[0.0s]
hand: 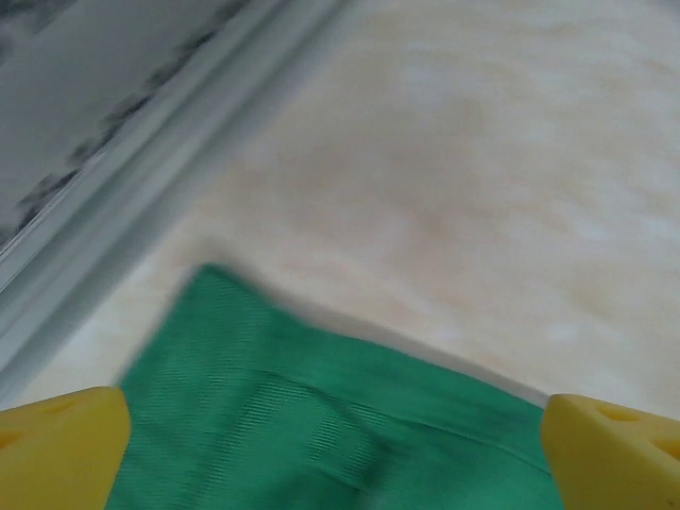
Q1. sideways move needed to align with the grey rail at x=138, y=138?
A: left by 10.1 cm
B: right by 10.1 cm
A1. A

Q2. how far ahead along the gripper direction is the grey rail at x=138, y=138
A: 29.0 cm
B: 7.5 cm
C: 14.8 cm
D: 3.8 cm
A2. C

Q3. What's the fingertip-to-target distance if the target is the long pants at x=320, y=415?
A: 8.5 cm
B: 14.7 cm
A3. A

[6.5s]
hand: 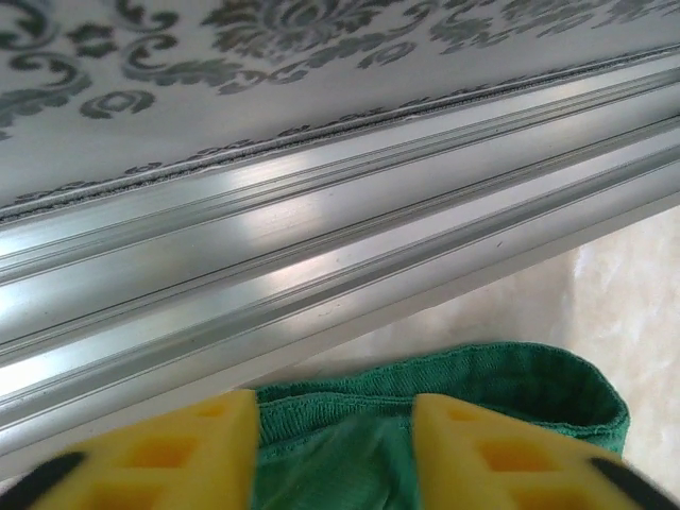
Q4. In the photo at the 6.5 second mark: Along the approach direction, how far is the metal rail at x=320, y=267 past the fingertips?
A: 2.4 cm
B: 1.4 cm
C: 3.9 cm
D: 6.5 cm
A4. D

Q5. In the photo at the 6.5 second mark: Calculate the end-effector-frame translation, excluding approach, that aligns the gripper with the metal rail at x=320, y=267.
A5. left by 0.6 cm, then up by 0.3 cm

